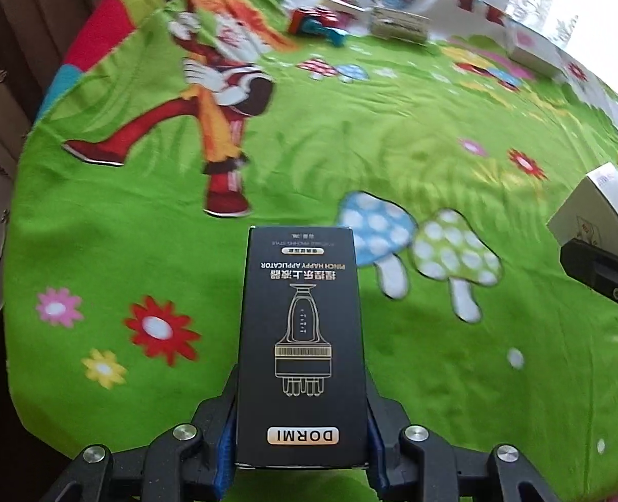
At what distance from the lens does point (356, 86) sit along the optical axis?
24.3 centimetres

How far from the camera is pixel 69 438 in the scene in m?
0.082

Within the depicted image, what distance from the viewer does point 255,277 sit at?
0.331 feet

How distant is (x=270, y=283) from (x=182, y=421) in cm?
7.2

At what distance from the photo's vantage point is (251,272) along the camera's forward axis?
10.2cm

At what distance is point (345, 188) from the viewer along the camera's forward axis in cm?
18.1

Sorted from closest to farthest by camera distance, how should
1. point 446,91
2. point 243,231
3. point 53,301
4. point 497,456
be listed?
point 497,456 < point 53,301 < point 243,231 < point 446,91

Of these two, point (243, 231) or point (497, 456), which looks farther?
point (243, 231)

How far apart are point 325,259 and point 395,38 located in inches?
14.29

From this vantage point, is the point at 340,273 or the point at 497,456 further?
the point at 340,273

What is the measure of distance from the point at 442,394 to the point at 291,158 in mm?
158

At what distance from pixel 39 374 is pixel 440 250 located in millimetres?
205

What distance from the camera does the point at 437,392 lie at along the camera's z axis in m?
0.126

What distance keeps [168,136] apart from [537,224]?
25.4cm

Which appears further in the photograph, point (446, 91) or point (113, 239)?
point (446, 91)

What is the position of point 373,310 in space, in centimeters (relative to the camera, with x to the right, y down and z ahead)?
(3.0, 2.7, 14.3)

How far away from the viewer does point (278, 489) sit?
0.337 feet

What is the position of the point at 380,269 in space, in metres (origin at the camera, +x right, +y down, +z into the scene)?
(0.036, 0.009, 0.154)

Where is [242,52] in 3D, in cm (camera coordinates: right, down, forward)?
(-5.6, -18.1, 23.9)

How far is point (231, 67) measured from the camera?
0.228 meters

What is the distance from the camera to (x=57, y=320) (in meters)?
0.101

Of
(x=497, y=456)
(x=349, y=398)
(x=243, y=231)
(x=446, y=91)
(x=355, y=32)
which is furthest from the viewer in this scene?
(x=355, y=32)

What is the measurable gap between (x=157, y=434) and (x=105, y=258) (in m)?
0.082
